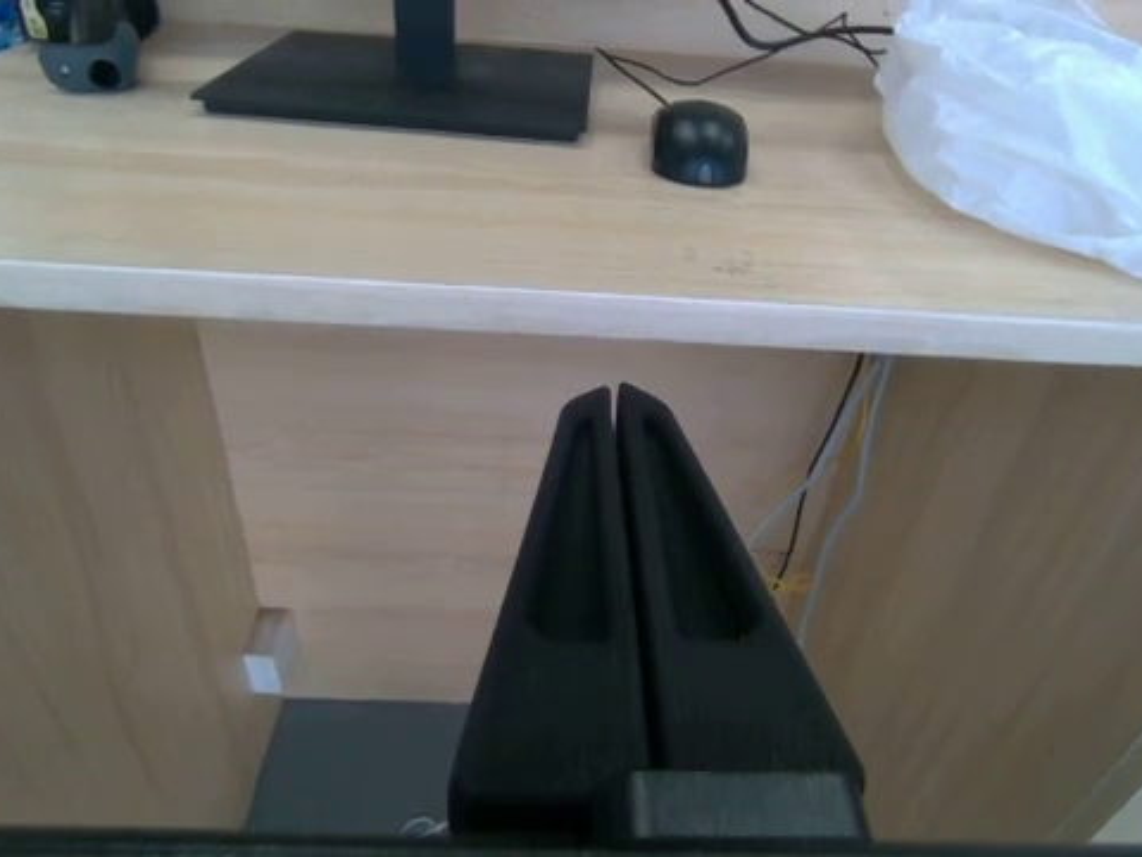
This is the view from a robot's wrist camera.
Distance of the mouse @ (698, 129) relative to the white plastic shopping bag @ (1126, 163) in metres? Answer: 0.19
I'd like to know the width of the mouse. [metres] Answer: 0.05
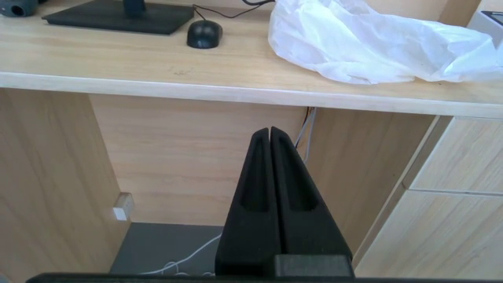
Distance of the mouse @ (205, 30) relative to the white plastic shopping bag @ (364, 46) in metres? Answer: 0.23
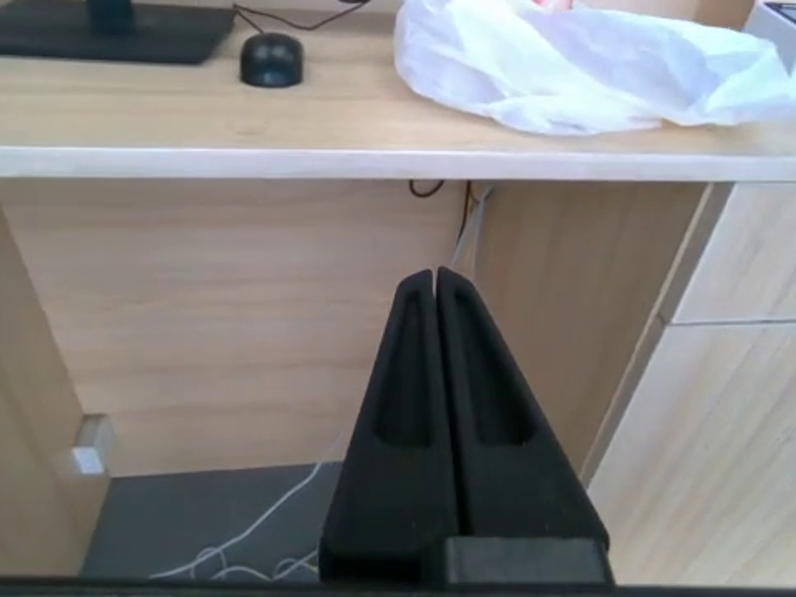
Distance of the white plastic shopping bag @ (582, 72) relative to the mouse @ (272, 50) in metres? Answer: 0.24
